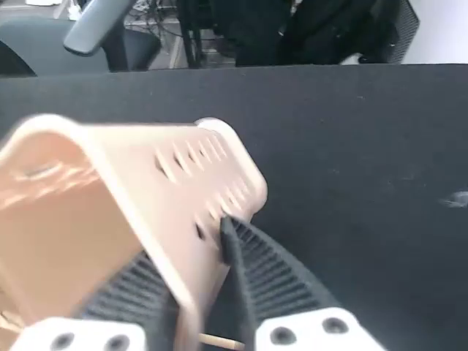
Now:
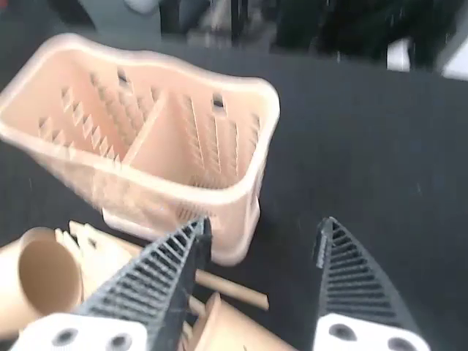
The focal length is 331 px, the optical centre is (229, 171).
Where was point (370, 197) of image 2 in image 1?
[342, 212]
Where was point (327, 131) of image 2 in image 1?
[287, 149]
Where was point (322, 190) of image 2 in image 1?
[290, 212]
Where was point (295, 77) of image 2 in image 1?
[248, 101]
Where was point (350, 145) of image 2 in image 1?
[313, 160]
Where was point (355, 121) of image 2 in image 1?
[315, 136]
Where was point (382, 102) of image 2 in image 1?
[340, 113]
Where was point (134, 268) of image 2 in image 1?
on the gripper
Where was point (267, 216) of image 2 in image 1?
hidden
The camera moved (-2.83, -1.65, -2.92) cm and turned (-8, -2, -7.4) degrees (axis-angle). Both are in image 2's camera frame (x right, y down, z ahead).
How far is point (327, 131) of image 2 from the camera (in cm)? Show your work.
Match in image 1: (287, 149)
Lens distortion: small
Corrected for the turn = (287, 149) rotated by (8, 2, 7.4) degrees = (306, 110)
Disparity in x = 306 - 327 = -21 px
Pixels from centre = 306 - 229 = 77 px
Depth = (focal length · move right - pixels from centre · move ahead) / disparity = (331 · (-2.83) - 77 · (-2.92)) / (-21) = (-936.73 - (-224.84)) / (-21) = -711.89 / (-21) = 33.9 cm
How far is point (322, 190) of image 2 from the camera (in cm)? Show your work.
Match in image 1: (290, 212)
Lens distortion: small
Corrected for the turn = (290, 212) rotated by (8, 2, 7.4) degrees = (299, 174)
Disparity in x = 299 - 322 = -23 px
Pixels from centre = 299 - 229 = 70 px
Depth = (focal length · move right - pixels from centre · move ahead) / disparity = (331 · (-2.83) - 70 · (-2.92)) / (-23) = (-936.73 - (-204.4)) / (-23) = -732.33 / (-23) = 31.8 cm
